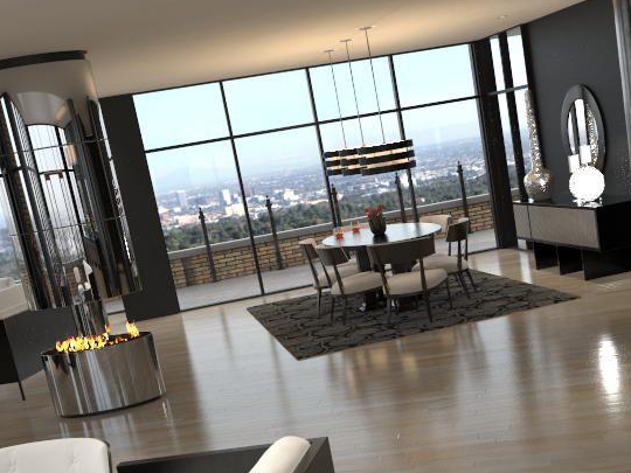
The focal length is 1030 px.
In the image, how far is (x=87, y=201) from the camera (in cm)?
815

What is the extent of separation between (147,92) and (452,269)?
490 centimetres

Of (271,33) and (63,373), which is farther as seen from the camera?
(271,33)

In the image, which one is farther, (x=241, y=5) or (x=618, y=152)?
(x=618, y=152)

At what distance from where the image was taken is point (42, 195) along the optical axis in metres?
8.10

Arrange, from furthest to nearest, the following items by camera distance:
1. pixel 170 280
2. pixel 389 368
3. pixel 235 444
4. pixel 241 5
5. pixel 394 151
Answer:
pixel 170 280, pixel 394 151, pixel 389 368, pixel 241 5, pixel 235 444

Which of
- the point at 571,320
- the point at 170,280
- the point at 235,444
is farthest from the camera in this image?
the point at 170,280

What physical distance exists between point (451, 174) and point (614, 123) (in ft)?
12.0

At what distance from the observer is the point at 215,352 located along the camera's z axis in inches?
399

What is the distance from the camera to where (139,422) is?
7.76 m

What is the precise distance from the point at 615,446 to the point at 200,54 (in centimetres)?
604

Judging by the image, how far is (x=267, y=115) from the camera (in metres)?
13.5

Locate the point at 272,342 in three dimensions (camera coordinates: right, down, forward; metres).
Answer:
(-0.42, 1.03, 10.08)

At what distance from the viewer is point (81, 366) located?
26.9 ft

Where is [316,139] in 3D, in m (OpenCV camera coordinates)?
(0.02, -1.22, 13.66)

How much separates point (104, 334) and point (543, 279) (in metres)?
4.75

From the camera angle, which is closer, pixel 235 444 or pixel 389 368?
pixel 235 444

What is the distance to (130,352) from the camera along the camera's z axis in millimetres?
8283

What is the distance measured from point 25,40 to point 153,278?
6.33 m

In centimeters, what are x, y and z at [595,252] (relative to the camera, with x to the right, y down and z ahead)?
(284, 15, 1037)

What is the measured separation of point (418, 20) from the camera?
10.1m

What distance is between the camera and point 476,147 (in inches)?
552

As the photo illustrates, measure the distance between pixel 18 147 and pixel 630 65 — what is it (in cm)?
494
